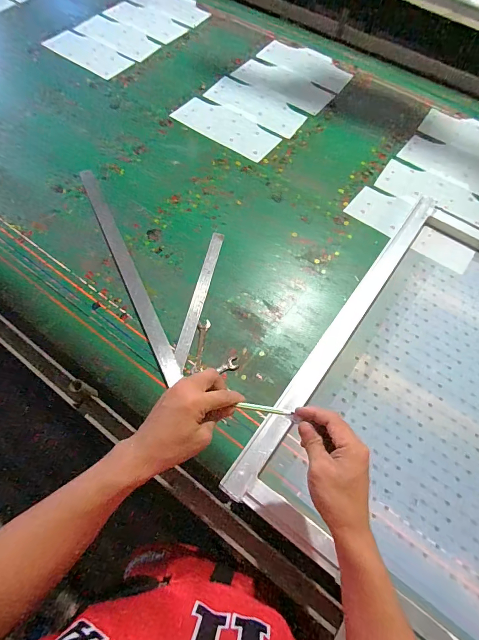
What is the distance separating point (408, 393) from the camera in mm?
623

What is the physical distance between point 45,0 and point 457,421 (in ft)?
5.564

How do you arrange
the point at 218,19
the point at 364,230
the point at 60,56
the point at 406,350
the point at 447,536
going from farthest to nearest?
the point at 218,19, the point at 60,56, the point at 364,230, the point at 406,350, the point at 447,536

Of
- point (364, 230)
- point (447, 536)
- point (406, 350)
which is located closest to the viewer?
point (447, 536)

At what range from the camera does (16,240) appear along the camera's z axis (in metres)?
0.739

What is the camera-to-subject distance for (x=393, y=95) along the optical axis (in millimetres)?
971

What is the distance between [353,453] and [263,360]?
0.988ft

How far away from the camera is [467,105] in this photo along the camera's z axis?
3.277 ft

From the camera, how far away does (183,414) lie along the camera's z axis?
0.368 meters

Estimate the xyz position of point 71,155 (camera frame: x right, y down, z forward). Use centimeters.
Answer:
(-40.4, -39.5, 83.8)

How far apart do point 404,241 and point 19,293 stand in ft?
2.647

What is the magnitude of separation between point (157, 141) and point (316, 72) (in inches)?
20.23

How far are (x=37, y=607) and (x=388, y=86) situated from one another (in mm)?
1300

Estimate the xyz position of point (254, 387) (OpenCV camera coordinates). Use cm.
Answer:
(2.6, 12.0, 62.2)

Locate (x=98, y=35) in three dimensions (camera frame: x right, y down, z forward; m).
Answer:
(-0.425, -0.854, 1.050)

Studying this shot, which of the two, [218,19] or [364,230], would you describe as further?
[218,19]

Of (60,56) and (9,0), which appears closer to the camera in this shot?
(60,56)

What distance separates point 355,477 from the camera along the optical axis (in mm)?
359

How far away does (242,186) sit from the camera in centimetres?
82.0

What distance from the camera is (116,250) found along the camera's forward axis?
733 millimetres

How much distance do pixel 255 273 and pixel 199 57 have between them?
0.755 m

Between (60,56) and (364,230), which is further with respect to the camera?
(60,56)

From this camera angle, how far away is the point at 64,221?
77.2 cm
